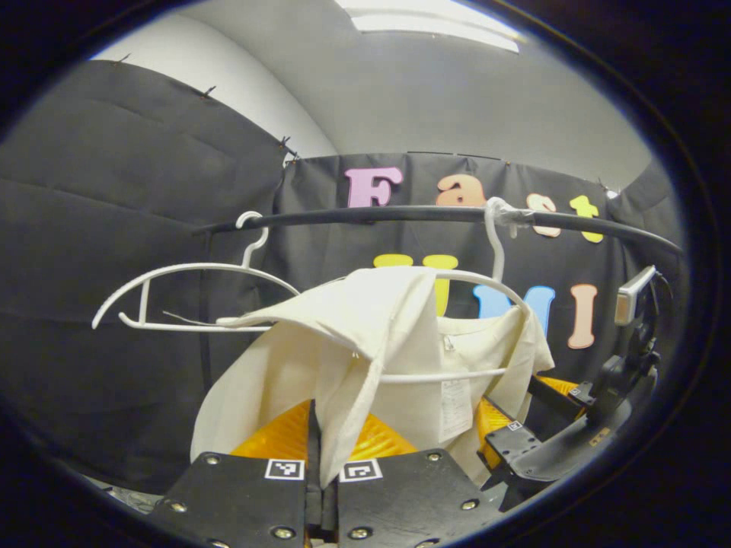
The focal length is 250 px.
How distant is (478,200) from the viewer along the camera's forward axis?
0.921 meters

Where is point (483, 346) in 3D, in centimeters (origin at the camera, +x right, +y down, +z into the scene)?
(12.2, 8.0, 21.5)

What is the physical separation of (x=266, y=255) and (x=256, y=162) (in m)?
0.536

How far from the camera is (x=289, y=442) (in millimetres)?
81

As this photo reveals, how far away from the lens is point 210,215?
75.5 centimetres

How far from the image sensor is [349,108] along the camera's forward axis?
2.052 meters

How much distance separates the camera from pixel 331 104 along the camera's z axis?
1.993m

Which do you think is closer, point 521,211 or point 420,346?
point 420,346

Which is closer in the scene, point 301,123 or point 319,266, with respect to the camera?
point 319,266

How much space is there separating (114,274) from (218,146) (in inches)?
28.31

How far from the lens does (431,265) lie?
2.929 feet

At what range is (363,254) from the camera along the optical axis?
96.8 cm

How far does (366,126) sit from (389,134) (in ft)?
0.908

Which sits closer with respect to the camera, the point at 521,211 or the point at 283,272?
the point at 521,211

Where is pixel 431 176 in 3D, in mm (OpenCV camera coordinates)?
(323, -508, 1022)

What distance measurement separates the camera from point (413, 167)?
3.439ft

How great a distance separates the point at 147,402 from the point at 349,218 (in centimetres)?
87.3
